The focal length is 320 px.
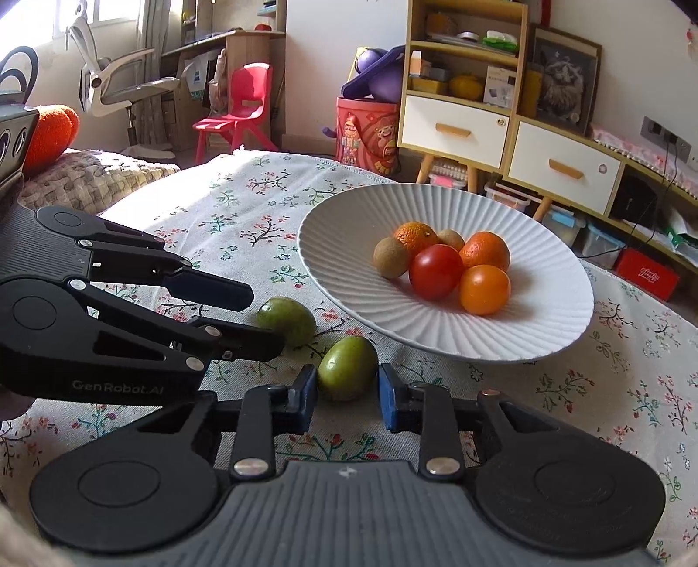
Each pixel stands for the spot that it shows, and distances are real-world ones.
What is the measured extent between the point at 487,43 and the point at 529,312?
1030 mm

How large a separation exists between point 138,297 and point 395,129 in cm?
115.6

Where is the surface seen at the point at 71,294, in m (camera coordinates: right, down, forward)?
(-0.105, -0.001, 0.091)

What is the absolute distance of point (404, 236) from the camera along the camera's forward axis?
22.5cm

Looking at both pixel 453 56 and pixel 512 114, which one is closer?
pixel 512 114

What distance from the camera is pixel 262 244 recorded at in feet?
0.878

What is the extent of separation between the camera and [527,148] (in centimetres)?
82.1

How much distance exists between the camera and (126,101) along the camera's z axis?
109.1 centimetres

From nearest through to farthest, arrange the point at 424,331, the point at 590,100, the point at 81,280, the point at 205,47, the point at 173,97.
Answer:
1. the point at 81,280
2. the point at 424,331
3. the point at 590,100
4. the point at 205,47
5. the point at 173,97

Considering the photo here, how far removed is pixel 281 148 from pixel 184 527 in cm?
183.5

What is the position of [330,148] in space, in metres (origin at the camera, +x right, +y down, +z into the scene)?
(-0.077, -0.729, 1.478)

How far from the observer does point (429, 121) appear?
37.21 inches

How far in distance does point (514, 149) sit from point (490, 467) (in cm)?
106.3

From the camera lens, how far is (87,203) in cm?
31.3

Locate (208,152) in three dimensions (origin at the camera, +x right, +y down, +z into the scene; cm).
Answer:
(-73.0, -76.4, 149.2)

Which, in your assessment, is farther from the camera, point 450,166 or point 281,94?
point 281,94

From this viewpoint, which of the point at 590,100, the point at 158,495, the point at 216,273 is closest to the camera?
the point at 158,495

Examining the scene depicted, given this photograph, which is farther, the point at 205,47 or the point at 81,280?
the point at 205,47

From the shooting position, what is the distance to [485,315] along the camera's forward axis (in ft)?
0.637

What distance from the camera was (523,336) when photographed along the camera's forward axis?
15.9 centimetres

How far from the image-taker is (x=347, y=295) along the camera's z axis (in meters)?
0.174

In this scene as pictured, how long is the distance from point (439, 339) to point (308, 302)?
0.301ft

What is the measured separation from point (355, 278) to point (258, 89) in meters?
1.389
